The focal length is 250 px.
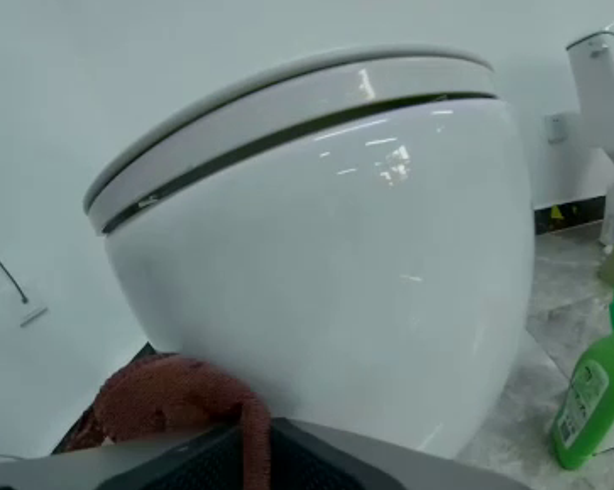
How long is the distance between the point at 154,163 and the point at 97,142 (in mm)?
997

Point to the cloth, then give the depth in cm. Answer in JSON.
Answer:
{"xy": [159, 396], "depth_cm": 8.1}

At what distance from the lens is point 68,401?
1.182 feet

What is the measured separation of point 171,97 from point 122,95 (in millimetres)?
210

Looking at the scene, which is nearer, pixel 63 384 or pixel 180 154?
pixel 180 154

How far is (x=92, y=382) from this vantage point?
442 mm

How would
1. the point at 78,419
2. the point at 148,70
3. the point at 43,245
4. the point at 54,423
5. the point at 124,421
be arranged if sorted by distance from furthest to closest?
the point at 148,70, the point at 43,245, the point at 78,419, the point at 54,423, the point at 124,421

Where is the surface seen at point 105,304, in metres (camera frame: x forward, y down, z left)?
(0.579, 0.154, 0.576)

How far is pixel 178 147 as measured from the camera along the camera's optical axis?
7.8 cm

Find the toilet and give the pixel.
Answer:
(349, 254)

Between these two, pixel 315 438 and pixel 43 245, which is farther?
pixel 43 245

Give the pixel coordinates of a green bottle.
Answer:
(597, 389)

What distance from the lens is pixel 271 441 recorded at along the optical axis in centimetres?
8.1

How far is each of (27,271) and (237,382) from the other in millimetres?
688

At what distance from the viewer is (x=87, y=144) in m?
0.669

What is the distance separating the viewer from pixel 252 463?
0.255 feet

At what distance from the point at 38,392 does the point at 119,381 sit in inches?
23.47

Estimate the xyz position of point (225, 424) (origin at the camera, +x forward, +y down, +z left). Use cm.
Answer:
(8.2, 7.1, 3.1)

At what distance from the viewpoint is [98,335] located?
0.519 m

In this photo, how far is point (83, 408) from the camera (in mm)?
386
